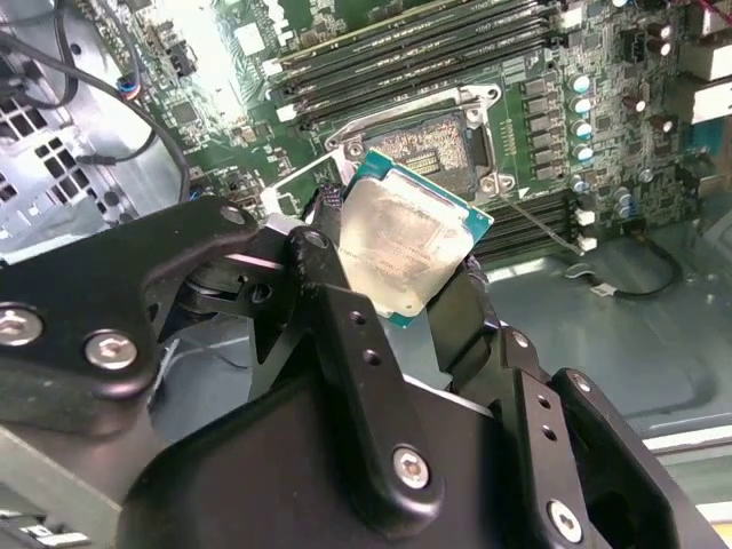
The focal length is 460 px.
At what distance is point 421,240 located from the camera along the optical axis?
0.464 feet

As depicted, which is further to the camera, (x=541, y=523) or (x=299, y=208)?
(x=299, y=208)

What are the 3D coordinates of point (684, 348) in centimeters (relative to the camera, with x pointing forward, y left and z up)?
(22.6, -16.2, -3.8)

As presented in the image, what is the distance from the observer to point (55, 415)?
5.5cm

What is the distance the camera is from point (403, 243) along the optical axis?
14.2 cm

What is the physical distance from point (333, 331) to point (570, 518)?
0.047 meters

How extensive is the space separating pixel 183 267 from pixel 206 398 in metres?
0.255

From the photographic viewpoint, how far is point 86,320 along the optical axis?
6.2 cm

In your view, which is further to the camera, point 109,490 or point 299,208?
point 299,208

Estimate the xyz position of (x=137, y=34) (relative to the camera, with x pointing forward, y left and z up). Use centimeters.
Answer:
(23.5, 11.8, 12.4)

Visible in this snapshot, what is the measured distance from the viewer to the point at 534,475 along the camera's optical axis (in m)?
0.072

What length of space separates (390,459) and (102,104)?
0.290m

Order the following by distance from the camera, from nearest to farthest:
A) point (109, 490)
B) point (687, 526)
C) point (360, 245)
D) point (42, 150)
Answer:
point (109, 490) → point (687, 526) → point (360, 245) → point (42, 150)

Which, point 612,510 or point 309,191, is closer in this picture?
point 612,510

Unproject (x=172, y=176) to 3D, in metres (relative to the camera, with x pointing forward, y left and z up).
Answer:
(0.296, 0.125, 0.063)

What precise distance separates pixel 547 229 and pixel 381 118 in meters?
0.130

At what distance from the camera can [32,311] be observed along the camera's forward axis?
0.059 meters

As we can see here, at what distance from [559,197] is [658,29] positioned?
0.320 feet

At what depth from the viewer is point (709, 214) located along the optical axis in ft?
0.892

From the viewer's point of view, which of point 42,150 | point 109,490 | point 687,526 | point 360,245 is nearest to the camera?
point 109,490

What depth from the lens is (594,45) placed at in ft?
0.766

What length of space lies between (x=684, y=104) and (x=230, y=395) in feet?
1.037

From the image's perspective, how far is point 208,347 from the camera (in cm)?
35.3
